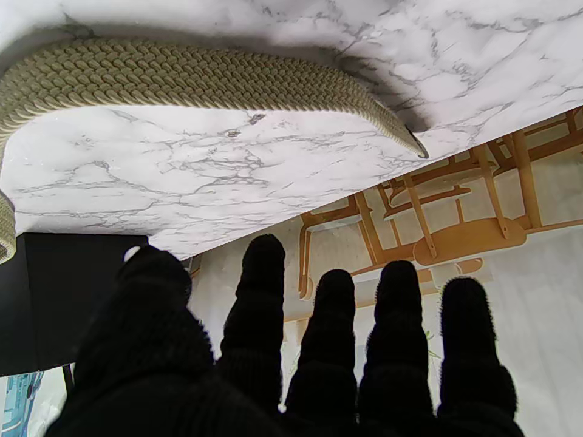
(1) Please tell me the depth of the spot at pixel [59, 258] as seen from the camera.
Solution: Close to 39.4 centimetres.
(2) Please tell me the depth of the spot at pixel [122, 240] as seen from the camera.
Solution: Close to 45.9 centimetres.
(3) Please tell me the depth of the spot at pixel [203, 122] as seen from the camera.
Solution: Close to 23.1 centimetres.
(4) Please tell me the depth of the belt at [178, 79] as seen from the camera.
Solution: Close to 15.4 centimetres.
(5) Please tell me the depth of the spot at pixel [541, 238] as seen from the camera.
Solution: Close to 49.4 centimetres.
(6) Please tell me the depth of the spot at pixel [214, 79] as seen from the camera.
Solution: Close to 16.2 centimetres.
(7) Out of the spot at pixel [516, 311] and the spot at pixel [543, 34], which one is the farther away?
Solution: The spot at pixel [516, 311] is the farther one.
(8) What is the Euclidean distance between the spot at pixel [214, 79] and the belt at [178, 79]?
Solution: They're about 1.6 centimetres apart.
